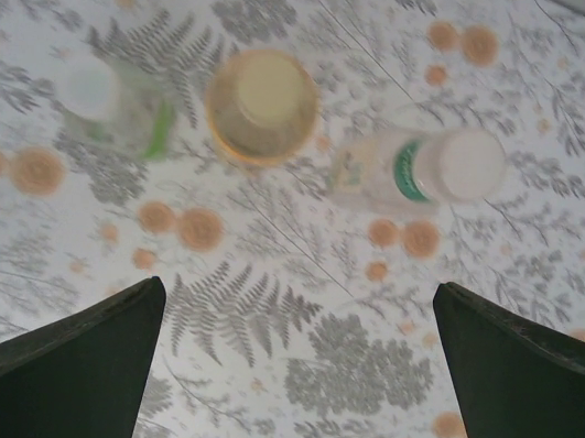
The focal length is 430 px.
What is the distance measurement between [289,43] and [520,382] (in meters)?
0.377

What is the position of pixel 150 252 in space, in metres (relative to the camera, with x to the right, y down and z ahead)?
(-0.129, 0.031, 0.396)

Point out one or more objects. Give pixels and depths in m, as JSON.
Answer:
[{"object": "white cap", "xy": [468, 163], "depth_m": 0.219}, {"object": "pale cap", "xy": [264, 90], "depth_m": 0.197}, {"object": "white-green label", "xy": [389, 171], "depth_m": 0.273}]

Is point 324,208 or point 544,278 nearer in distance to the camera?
point 324,208

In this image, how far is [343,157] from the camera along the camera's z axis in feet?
1.206

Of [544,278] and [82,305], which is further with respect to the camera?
[544,278]

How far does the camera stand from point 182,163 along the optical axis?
1.301 ft

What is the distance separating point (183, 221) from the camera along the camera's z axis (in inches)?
15.71

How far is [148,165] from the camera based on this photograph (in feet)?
1.287

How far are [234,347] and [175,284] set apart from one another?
0.081m

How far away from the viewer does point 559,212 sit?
45.4 centimetres

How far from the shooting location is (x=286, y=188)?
0.411m

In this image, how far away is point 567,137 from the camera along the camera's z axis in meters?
0.452

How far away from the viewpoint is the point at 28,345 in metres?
0.087

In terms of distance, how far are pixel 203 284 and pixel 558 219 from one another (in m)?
0.376

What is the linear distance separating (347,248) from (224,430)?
214 millimetres

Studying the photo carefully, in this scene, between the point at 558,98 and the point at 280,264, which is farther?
the point at 558,98

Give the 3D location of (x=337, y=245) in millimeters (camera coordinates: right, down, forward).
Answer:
(44, 26, 421)
